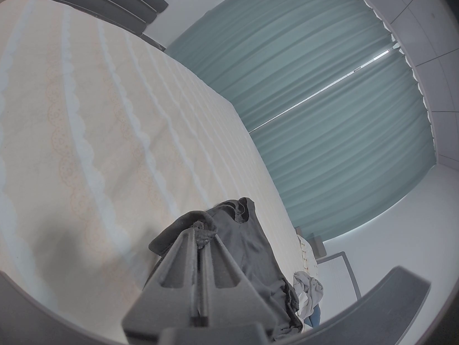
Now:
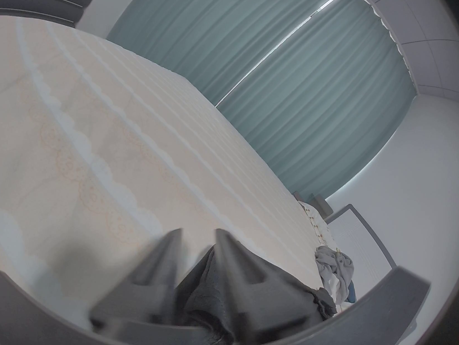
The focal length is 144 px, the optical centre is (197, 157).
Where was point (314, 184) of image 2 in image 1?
[316, 225]
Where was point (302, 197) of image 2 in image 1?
[303, 233]
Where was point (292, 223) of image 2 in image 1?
[282, 240]
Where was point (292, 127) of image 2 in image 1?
[309, 168]
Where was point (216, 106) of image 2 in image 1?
[249, 133]
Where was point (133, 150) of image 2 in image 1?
[218, 163]
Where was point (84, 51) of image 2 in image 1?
[187, 90]
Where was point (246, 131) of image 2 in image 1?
[269, 161]
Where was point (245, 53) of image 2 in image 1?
[285, 94]
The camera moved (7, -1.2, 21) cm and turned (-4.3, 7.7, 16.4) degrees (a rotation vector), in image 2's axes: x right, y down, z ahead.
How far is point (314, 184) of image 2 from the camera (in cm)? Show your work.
Same point in image 1: (316, 225)
Lens distortion: too large to triangulate
Estimated depth ≈ 134.7 cm
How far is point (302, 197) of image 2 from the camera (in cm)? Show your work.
Same point in image 1: (303, 233)
Lens distortion: too large to triangulate
Estimated depth ≈ 143.1 cm
